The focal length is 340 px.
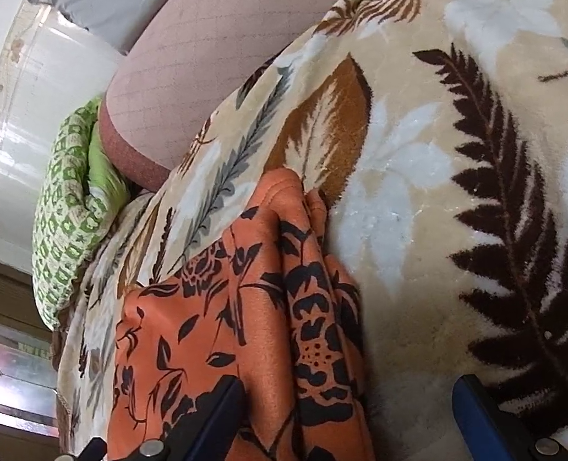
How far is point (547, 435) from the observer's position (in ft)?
0.22

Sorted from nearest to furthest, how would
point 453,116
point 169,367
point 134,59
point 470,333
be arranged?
1. point 470,333
2. point 453,116
3. point 169,367
4. point 134,59

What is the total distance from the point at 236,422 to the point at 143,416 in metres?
0.13

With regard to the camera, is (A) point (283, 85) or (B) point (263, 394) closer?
(B) point (263, 394)

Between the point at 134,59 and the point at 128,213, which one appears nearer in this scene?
the point at 134,59

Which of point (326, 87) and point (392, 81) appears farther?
point (326, 87)

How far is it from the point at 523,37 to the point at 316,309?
18.1cm

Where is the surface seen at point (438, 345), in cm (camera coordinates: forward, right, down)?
(11.4, 5.9, 4.3)

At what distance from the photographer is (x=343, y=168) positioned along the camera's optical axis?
21.1 cm

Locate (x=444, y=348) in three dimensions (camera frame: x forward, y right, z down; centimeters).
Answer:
(11.2, 6.0, 4.4)

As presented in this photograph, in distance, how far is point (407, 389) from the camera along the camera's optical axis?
0.12m

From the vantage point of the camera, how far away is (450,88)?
0.17 meters

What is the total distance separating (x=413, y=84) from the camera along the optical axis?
0.642ft

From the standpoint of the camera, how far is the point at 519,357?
0.09 m

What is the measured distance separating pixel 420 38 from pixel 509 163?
0.14 meters

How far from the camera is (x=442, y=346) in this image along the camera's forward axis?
11.3 cm

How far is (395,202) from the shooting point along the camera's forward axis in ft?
0.55

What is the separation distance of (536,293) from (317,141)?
186 mm

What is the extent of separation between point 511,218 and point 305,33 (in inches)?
14.94

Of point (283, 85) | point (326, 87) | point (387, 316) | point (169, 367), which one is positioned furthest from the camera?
point (283, 85)

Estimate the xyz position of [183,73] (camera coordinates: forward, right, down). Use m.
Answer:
(0.477, -0.166, -0.250)

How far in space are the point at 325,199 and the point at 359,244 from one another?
49 mm

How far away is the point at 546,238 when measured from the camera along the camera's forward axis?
0.316 ft
